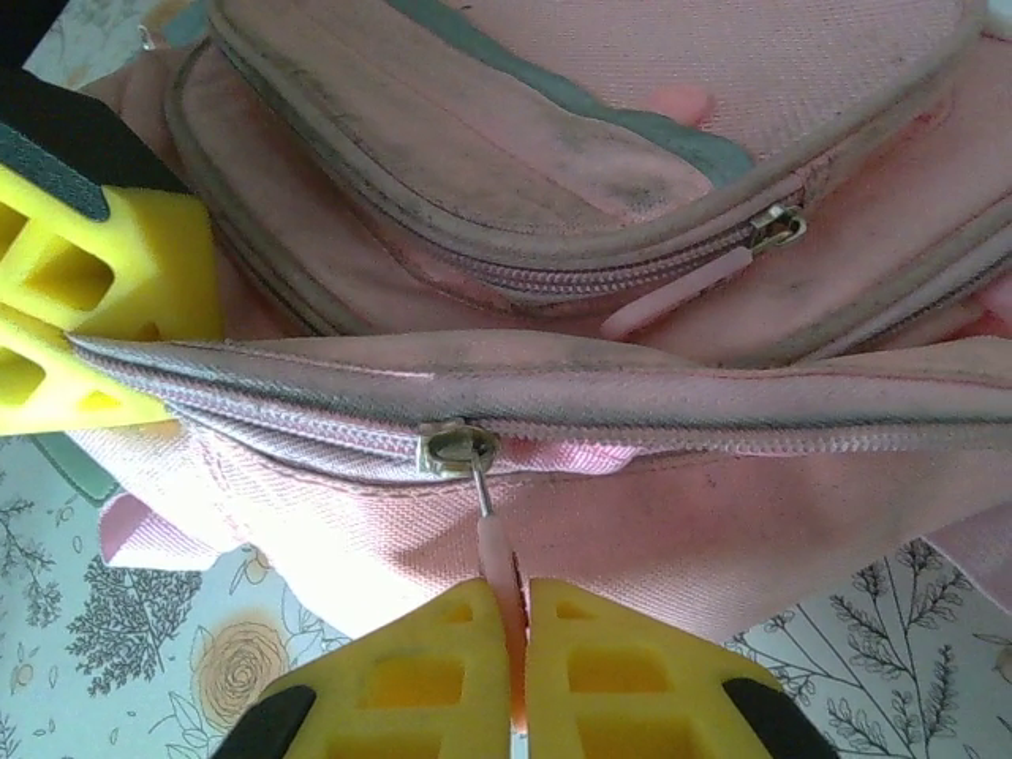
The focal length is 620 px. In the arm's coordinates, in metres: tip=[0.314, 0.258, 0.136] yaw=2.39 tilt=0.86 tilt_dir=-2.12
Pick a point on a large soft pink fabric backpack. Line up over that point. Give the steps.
Large soft pink fabric backpack: pixel (675, 252)
Where the gripper would land: (597, 626)
Gap right in the picture ~ 0.031 m
Gap up in the picture ~ 0.066 m
Picture right, in the arm's axes = (cos(yaw), sin(yaw)) = (cos(2.39), sin(2.39)) = (-0.731, 0.683)
Picture up, in the arm's axes = (-sin(yaw), cos(yaw)) = (-0.683, -0.731)
Move = gap right * picture right + gap up * picture up = 0.031 * (-0.731, 0.683) + 0.066 * (-0.683, -0.731) = (-0.068, -0.027) m
Goal = tip + move = (0.314, 0.258) + (-0.068, -0.027) = (0.246, 0.231) m
Length of the move = sqrt((-0.068)**2 + (-0.027)**2) = 0.073 m
Lined up before the move (within 0.02 m)? 0.073 >= 0.02, so no
